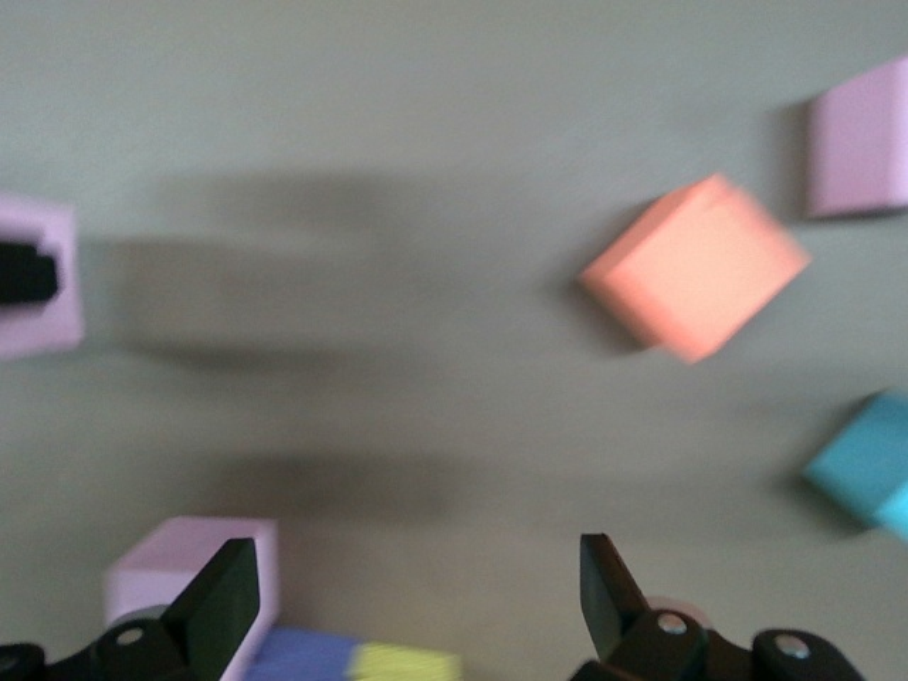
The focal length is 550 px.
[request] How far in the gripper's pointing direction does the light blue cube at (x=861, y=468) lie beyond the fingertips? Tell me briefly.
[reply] 11.7 centimeters in the pointing direction.
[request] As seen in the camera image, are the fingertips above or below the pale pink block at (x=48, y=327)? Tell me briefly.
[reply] The fingertips appear below the pale pink block at (x=48, y=327) in the camera image.
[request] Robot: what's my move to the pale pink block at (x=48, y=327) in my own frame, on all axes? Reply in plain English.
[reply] Estimate: 18.5 centimeters to the left, 5.6 centimeters up and 10.7 centimeters forward.
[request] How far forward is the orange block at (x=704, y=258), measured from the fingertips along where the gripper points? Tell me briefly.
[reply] 9.8 centimeters in the pointing direction.
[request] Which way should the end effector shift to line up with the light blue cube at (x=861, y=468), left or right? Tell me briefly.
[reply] Looks like right.
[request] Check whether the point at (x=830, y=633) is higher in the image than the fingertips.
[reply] No.
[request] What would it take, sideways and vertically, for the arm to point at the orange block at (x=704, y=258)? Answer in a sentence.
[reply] Adjust 12.6 centimeters to the right and 8.8 centimeters up.
